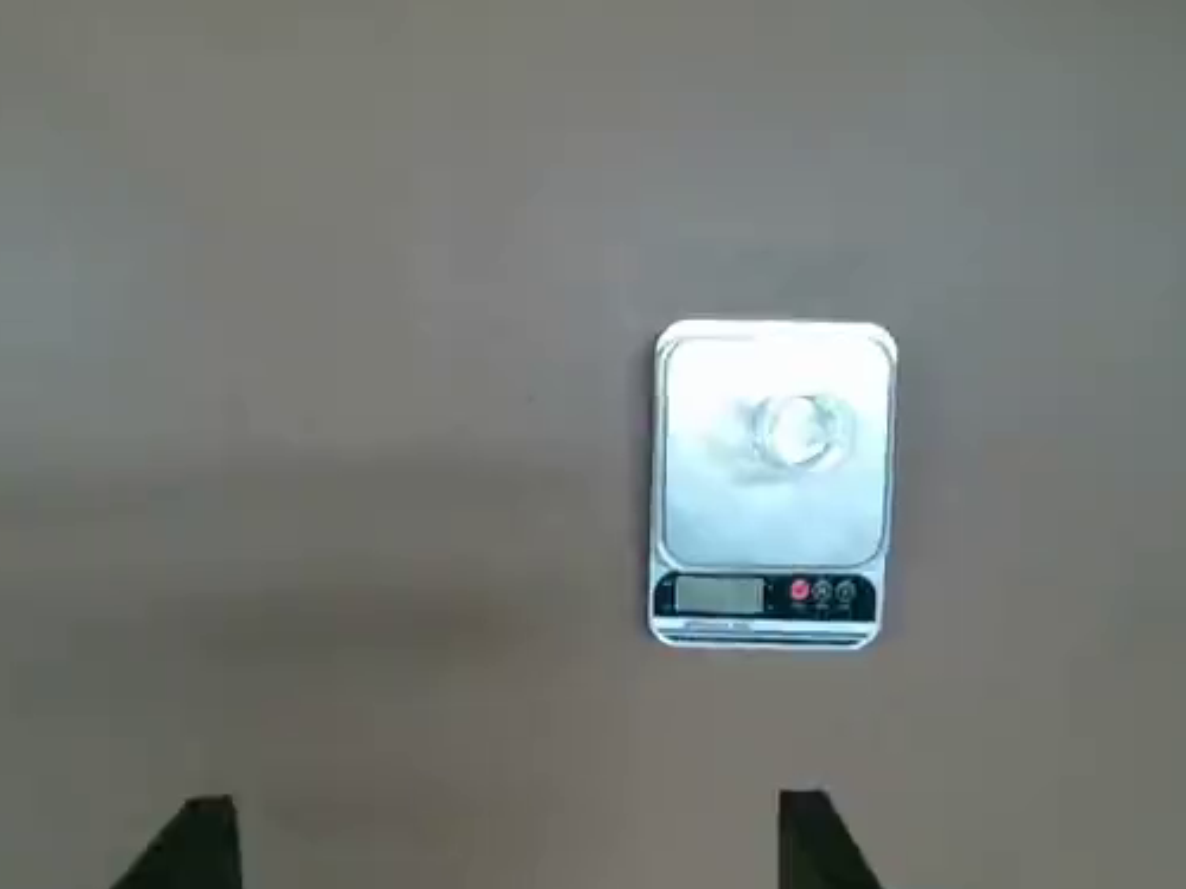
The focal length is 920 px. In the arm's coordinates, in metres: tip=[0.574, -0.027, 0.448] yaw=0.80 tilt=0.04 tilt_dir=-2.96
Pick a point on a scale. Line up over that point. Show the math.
Scale: pixel (772, 411)
Where the gripper would land: (576, 495)
Gap right in the image ≈ 0.119 m
Gap up in the image ≈ 0.054 m
Image right, in the arm's axes = (cos(yaw), sin(yaw)) = (cos(0.80), sin(0.80)) = (0.697, 0.717)
Image up, in the arm's axes = (-sin(yaw), cos(yaw)) = (-0.717, 0.697)
Move = gap right × image right + gap up × image up = 0.119 × (0.697, 0.717) + 0.054 × (-0.717, 0.697) = (0.044, 0.123) m
Goal = tip + move = (0.574, -0.027) + (0.044, 0.123) = (0.618, 0.096) m
Length of the move = √(0.044² + 0.123²) = 0.131 m
Lined up already (within 0.02 m)? 0.131 ≥ 0.02, so no
